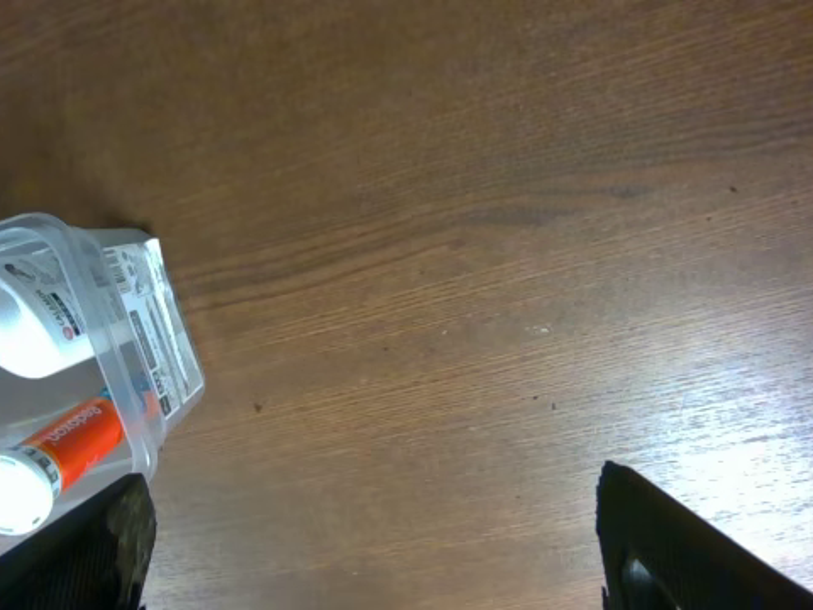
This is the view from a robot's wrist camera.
from the fingertips, is the white cap at (9,493) under 100 mm away
[A] Yes
[B] No
Answer:
[B] No
from the fingertips, is the bottle at (5,319) under 94 mm away
[A] Yes
[B] No
Answer:
[B] No
